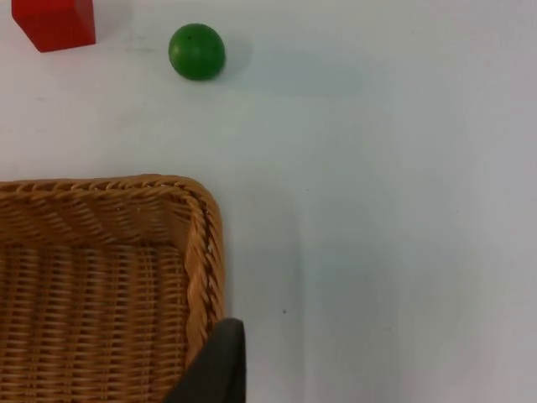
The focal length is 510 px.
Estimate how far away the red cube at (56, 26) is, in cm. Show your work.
True span ≈ 6.0 cm
Endpoints: (19, 26), (94, 26)
Span in the image = 94 − 19 = 75 px
Distance = focal length × true span / span in the image = 510 × 6.0 / 75 = 40.8 cm
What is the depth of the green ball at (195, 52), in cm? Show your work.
True span ≈ 4.5 cm
Endpoints: (168, 52), (225, 52)
Span in the image = 225 − 168 = 57 px
Distance = focal length × true span / span in the image = 510 × 4.5 / 57 = 40.3 cm
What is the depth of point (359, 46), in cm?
43.8
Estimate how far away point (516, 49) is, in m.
0.432
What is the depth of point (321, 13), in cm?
45.2
